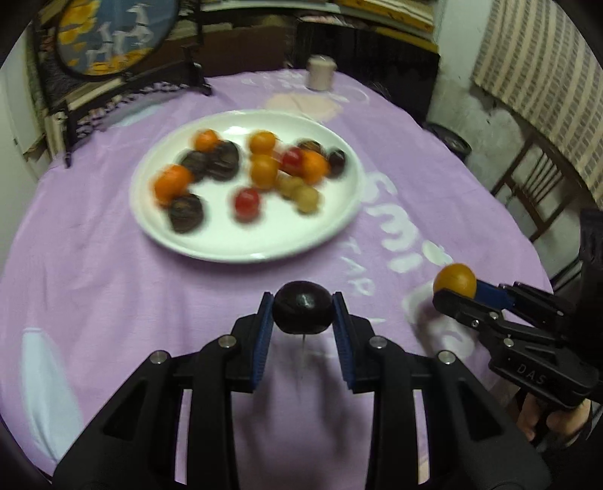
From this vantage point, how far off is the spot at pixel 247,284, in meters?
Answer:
0.185 m
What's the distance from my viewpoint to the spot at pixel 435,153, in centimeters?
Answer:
34.2 cm
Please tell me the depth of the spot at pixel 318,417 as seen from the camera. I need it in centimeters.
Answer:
12.7 cm
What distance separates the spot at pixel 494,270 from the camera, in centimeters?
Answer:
20.9 cm
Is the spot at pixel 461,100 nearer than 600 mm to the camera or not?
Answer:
Nope
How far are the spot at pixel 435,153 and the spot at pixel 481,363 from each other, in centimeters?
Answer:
34.2 cm
